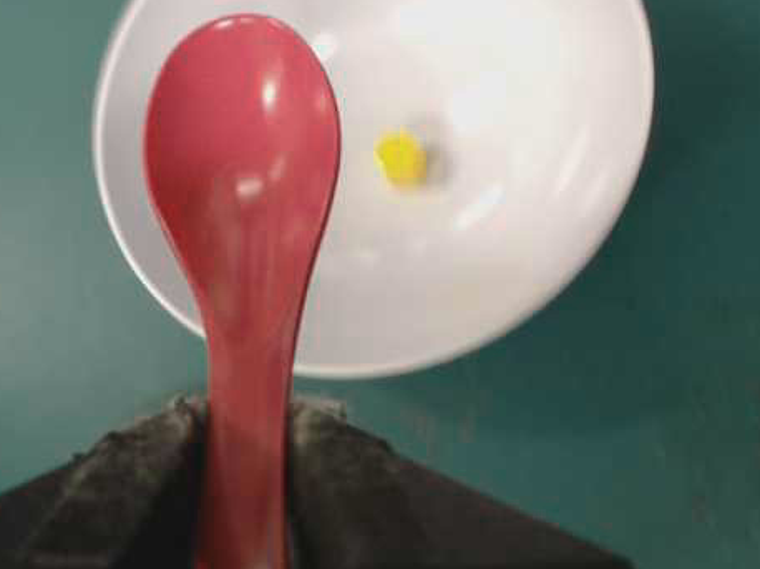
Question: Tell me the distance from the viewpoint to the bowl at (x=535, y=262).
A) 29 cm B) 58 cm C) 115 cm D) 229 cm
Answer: A) 29 cm

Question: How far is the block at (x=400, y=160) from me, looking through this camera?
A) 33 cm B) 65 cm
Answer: A) 33 cm

